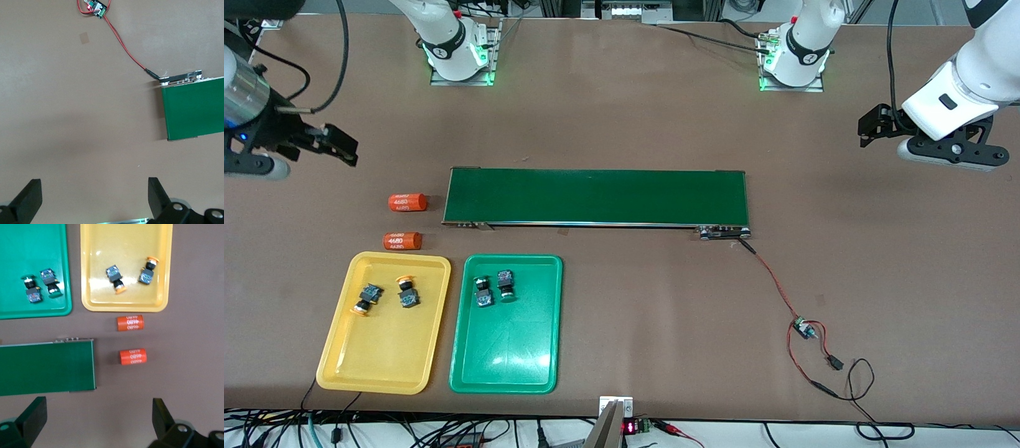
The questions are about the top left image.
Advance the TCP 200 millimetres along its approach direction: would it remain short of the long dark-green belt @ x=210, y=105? yep
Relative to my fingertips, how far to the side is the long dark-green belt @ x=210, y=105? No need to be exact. 29 centimetres right
